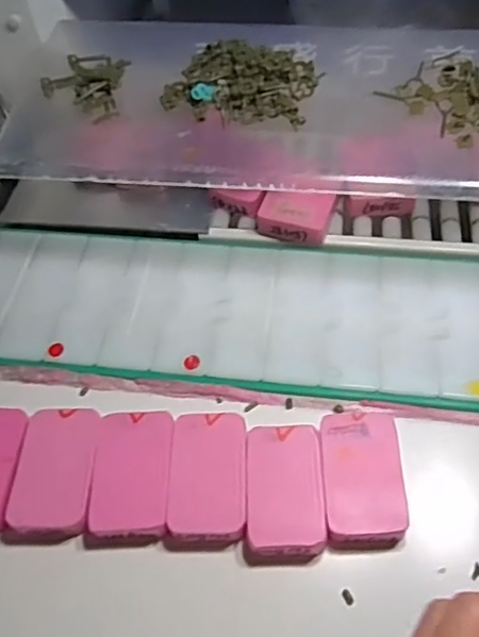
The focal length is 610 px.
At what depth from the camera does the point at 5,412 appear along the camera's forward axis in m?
0.400

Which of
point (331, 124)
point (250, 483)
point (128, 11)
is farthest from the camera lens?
point (128, 11)

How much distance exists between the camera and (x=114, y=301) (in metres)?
0.453

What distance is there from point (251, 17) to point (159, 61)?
0.425ft

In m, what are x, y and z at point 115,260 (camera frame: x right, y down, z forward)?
(-0.095, -0.046, 0.473)

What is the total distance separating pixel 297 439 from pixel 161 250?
0.612ft

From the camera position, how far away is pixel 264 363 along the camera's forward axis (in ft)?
1.362

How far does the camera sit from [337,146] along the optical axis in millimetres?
530

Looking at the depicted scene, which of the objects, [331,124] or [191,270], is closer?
[191,270]

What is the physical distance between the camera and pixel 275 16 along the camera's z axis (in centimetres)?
59.5

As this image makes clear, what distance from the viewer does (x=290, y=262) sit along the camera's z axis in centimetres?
45.7

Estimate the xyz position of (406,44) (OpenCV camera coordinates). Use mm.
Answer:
(129, -213, 457)

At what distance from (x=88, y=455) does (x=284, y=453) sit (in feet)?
0.385

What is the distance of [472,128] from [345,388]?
7.42 inches

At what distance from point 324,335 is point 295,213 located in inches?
3.95

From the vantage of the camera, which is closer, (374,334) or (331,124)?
(374,334)

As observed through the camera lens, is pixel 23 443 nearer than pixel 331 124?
Yes

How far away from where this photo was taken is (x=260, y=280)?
0.450m

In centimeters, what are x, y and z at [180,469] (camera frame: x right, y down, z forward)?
(-3.4, 8.8, 36.8)

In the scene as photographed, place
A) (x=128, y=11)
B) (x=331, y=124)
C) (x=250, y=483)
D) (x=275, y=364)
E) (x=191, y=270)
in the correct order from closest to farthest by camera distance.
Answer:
(x=250, y=483)
(x=275, y=364)
(x=191, y=270)
(x=331, y=124)
(x=128, y=11)

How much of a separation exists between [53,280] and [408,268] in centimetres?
26.6

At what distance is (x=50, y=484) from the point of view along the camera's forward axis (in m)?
0.369

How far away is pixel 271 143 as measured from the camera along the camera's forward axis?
52.6 cm
